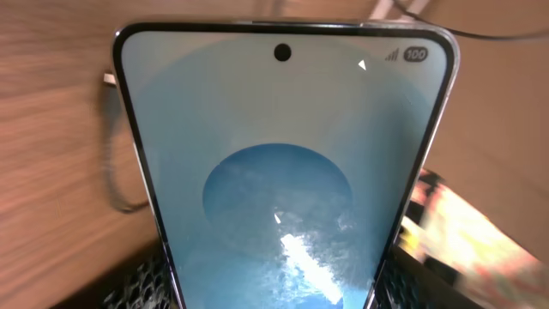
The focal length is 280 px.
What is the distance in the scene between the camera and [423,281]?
2.61 inches

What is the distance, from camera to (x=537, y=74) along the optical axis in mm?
569

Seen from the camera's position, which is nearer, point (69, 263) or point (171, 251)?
point (171, 251)

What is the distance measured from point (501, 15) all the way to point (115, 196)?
76.2 cm

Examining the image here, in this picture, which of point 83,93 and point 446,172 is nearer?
point 83,93

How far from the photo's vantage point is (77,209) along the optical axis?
20.8 cm

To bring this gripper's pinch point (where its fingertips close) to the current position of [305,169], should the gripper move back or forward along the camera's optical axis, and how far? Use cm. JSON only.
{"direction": "back", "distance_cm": 2.5}

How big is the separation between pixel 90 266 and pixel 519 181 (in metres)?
0.863

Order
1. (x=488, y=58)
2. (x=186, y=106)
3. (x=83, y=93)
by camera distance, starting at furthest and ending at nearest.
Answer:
(x=488, y=58) > (x=83, y=93) > (x=186, y=106)

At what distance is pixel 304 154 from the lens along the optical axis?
0.068m

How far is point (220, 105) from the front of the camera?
0.063 metres

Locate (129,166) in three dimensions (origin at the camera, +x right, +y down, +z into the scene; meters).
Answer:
(-0.116, 0.009, 0.220)

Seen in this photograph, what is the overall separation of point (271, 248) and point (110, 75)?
0.134 metres

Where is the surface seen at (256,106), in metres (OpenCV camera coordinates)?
(-0.004, -0.011, 0.063)

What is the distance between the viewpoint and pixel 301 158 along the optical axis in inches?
2.71

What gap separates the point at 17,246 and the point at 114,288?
193 mm

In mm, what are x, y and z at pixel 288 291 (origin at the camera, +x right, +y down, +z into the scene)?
(4, 45, 91)

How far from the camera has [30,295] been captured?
24.2 centimetres

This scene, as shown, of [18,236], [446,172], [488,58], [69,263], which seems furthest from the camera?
[446,172]

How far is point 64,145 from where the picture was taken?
0.161 meters

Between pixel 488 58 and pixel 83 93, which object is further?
pixel 488 58

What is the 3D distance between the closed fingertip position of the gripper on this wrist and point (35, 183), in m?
0.158

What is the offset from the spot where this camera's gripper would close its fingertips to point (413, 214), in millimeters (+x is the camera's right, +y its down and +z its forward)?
(165, 36, 235)

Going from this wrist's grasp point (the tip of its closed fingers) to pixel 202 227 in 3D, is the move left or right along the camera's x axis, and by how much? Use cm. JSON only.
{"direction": "left", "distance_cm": 2.0}

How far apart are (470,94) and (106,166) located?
2.481ft

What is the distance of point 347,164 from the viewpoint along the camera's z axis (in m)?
0.069

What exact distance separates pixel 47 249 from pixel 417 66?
276 millimetres
